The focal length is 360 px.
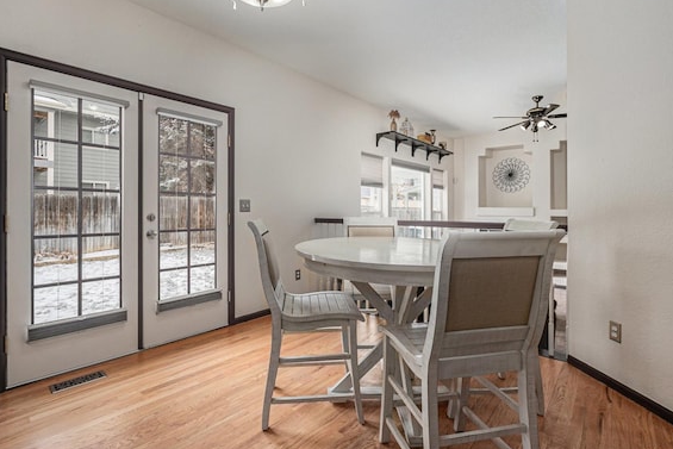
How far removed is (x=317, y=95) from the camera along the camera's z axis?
4119 millimetres

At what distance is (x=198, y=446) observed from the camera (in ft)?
5.19

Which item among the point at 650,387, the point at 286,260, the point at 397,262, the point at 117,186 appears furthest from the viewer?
the point at 286,260

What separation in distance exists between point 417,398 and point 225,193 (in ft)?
7.36

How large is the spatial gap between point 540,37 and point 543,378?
276 cm

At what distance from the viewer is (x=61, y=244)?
224 centimetres

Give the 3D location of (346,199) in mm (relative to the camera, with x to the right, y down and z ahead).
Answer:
(122, -327, 4569)

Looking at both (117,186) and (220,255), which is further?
(220,255)

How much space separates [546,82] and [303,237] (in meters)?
3.41

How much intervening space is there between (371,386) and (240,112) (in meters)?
2.56

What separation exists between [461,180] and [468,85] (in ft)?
10.8

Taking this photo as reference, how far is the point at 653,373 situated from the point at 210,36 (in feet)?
12.4

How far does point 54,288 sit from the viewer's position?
2.23 meters

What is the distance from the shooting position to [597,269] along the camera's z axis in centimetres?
220

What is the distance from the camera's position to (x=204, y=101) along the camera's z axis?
2966 millimetres

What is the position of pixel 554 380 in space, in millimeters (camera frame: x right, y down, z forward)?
(1311, 936, 2174)

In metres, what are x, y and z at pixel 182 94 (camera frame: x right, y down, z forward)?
(-1.23, -1.04, 2.83)

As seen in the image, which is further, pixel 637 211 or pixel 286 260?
pixel 286 260

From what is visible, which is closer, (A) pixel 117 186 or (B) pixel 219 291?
(A) pixel 117 186

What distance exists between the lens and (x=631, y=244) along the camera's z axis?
6.40ft

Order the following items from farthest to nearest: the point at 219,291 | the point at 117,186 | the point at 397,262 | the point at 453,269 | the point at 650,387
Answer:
the point at 219,291 > the point at 117,186 > the point at 650,387 > the point at 397,262 > the point at 453,269

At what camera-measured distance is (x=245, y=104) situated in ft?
10.9

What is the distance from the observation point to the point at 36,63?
2092 mm
